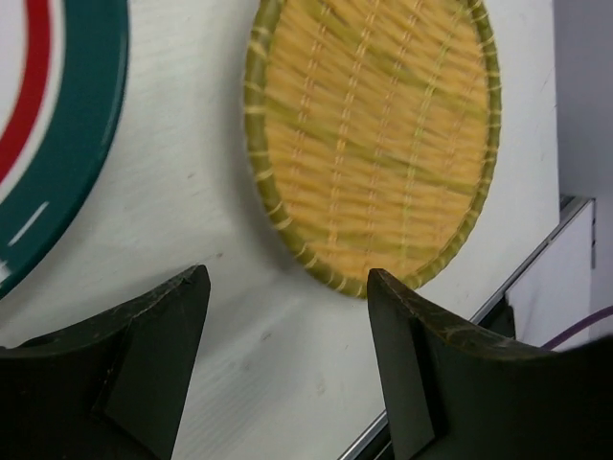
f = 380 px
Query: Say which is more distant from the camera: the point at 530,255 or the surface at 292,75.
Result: the point at 530,255
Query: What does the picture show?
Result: Two dark gripper fingers reach over a pale surface holding a yellow woven tray with a green rim, beside part of a round green, white and red object.
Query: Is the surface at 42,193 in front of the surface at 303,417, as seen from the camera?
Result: yes
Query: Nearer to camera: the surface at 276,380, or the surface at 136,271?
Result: the surface at 136,271
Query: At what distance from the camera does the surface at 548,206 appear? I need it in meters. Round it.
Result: 0.35 m
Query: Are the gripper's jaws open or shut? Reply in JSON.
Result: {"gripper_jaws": "open"}
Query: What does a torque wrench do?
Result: It tightens a fastener to a chosen torque.
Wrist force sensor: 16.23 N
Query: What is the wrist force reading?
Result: 16.23 N
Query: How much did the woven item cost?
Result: The photo can't show what it cost.
